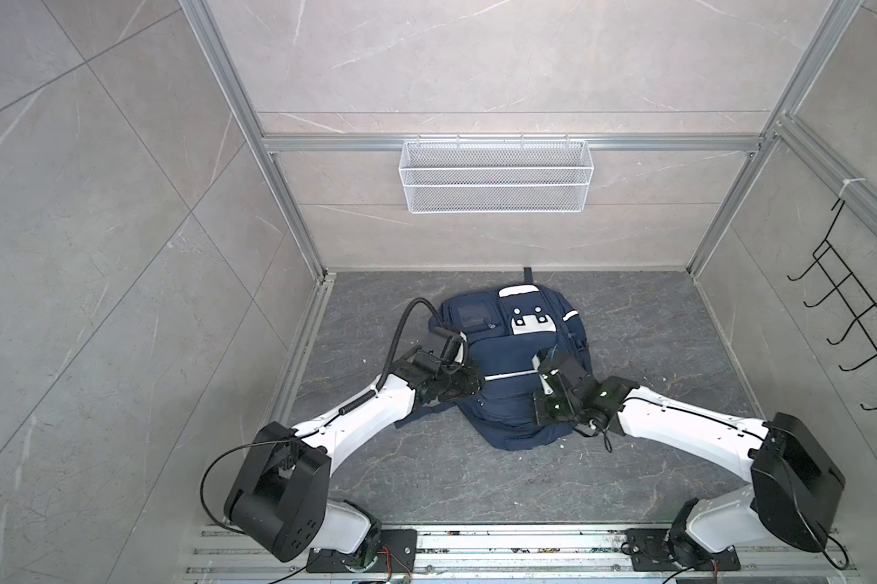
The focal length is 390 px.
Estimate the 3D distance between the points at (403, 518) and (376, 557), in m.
0.081
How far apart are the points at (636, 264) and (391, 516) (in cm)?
98.9
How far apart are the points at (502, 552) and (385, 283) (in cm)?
78.5
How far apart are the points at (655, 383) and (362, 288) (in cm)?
86.5
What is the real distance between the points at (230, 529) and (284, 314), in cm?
68.3
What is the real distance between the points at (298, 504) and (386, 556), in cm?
40.1
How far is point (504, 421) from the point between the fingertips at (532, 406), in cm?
7.1
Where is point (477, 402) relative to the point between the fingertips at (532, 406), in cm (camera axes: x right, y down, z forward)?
-12.1, -0.5, 1.1
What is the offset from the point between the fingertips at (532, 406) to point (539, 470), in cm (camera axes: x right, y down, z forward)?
1.4, 13.7, -0.7
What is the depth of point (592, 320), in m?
1.107
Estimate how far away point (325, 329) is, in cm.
109.3
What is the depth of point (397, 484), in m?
0.832
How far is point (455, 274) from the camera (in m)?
1.229
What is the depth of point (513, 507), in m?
0.804
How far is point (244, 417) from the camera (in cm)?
89.8
